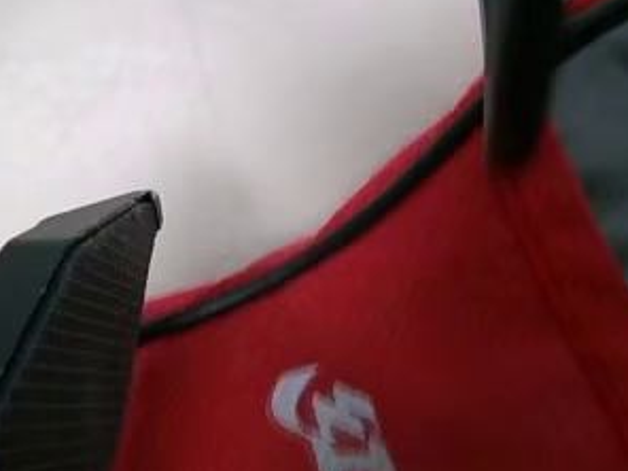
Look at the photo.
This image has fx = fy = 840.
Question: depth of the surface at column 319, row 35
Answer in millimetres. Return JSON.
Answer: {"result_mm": 151}

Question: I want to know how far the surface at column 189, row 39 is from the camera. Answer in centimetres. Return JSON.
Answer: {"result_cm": 15.6}

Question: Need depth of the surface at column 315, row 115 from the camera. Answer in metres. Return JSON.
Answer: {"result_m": 0.143}

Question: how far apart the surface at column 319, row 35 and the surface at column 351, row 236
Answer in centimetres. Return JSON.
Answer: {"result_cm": 5.0}

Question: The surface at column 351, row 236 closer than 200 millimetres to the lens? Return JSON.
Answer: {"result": true}

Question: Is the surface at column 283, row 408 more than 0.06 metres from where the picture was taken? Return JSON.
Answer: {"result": true}

